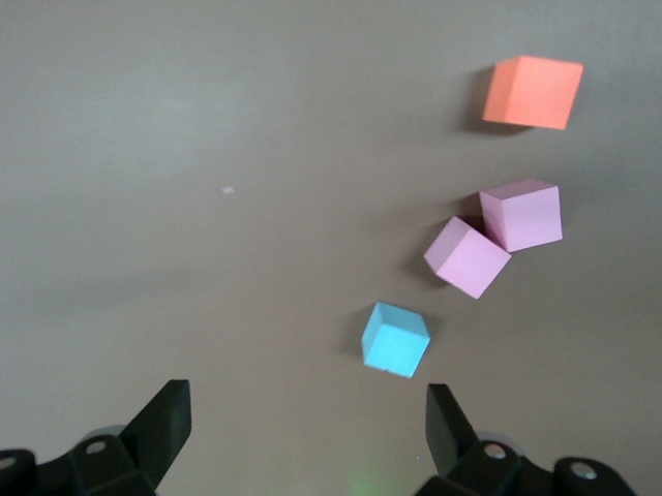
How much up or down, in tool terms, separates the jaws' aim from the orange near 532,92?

19.8 cm up

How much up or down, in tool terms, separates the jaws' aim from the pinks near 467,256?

3.3 cm up

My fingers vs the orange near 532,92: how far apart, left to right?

20.2 cm to the right

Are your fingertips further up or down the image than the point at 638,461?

up

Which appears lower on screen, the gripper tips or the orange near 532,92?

the gripper tips

